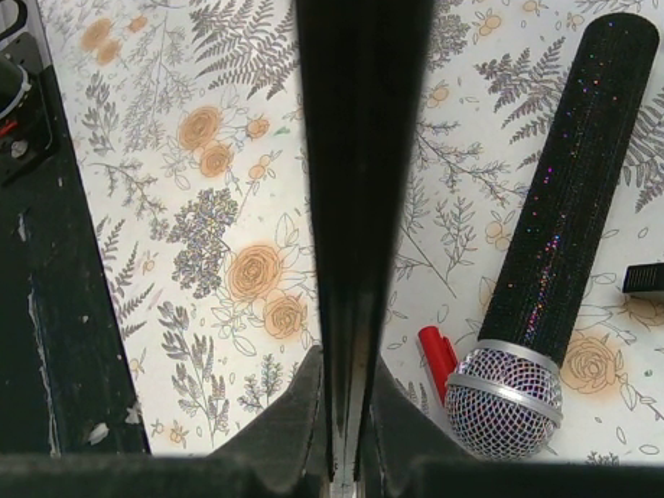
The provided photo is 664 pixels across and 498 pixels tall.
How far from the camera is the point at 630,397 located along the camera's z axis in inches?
9.62

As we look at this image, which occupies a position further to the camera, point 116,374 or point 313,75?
point 116,374

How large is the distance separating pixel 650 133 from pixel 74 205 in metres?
0.424

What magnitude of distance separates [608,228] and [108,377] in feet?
1.065

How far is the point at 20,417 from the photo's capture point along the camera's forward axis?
40.4 cm

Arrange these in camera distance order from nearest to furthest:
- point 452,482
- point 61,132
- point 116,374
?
point 452,482 → point 116,374 → point 61,132

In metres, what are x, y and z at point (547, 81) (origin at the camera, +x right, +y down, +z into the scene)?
(0.127, -0.098, 0.334)

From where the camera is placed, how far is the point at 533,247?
0.834 ft

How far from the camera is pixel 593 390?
0.252 metres

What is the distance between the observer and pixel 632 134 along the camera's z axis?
0.971 feet

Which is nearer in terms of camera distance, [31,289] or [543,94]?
[543,94]

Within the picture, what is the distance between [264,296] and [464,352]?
0.132 metres

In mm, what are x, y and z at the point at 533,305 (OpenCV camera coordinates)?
(88, 25, 242)

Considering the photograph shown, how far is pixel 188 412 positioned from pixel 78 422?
92 millimetres

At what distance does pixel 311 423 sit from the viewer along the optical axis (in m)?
0.092

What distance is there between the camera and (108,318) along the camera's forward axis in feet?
1.341

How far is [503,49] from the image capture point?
0.357 meters

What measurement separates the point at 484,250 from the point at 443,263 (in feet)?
0.075

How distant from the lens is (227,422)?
1.082 ft

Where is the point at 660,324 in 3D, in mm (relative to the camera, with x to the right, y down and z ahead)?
(151, 34, 252)

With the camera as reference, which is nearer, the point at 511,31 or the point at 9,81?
the point at 511,31

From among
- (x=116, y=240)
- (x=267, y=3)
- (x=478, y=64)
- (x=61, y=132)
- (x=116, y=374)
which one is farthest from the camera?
(x=61, y=132)

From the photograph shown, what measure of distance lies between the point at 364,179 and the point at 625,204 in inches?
10.84
